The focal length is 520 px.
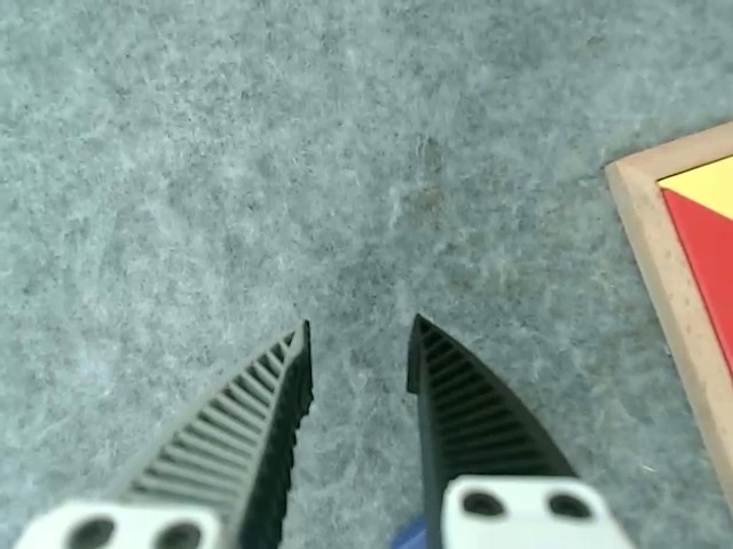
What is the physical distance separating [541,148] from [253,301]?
0.324ft

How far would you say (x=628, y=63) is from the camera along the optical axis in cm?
16.1

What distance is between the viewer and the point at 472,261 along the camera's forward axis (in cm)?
15.6

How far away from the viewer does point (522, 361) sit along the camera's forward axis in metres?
0.15

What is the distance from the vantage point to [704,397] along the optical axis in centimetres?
14.7

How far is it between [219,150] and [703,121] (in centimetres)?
14.8

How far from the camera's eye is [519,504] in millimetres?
74

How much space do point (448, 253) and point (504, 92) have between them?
53 mm

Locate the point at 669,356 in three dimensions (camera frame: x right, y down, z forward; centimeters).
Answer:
(9.3, 2.6, 15.5)

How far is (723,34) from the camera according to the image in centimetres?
16.1

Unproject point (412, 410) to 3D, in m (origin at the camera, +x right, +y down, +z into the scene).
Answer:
(0.017, 0.041, 0.154)

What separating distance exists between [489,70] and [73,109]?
12.8 centimetres

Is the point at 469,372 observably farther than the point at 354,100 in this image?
No

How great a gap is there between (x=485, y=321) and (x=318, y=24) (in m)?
0.10

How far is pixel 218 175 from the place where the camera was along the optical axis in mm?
158

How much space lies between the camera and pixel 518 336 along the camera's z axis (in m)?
0.15

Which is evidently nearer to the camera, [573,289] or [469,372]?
[469,372]

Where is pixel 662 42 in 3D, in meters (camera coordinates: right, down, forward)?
(0.095, -0.070, 0.161)

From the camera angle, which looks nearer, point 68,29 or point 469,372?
point 469,372

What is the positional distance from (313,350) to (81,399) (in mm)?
69

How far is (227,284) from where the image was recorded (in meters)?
0.16
